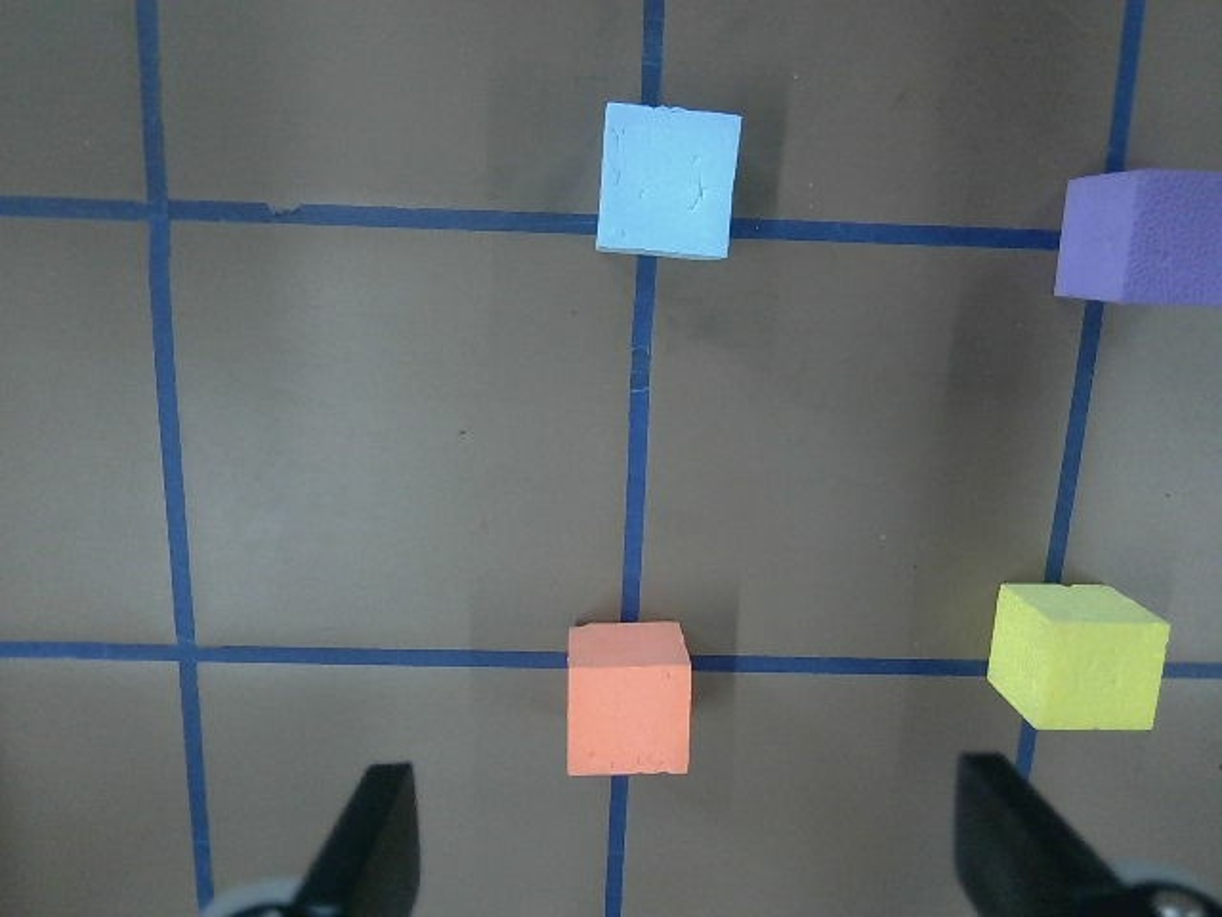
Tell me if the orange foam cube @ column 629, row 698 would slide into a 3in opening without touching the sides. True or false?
true
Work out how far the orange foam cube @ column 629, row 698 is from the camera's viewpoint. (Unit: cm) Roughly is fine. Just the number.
44
